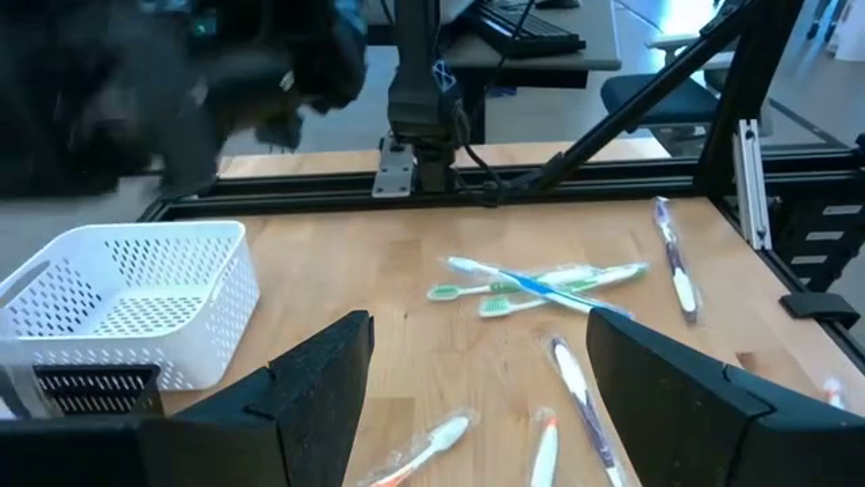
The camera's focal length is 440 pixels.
Operator: Is the slim toothbrush @ (548, 448) left or right of the gripper, and by how much?
Robot: Roughly 7.1 centimeters right for the slim toothbrush @ (548, 448).
Operator: Up-down offset from the TCP line to the slim toothbrush @ (548, 448), per the wrist camera?
Robot: Should be 19.2 centimeters down.
Operator: Find the distance between the slim toothbrush @ (548, 448) and the camera.
Robot: It's 31.9 centimeters away.
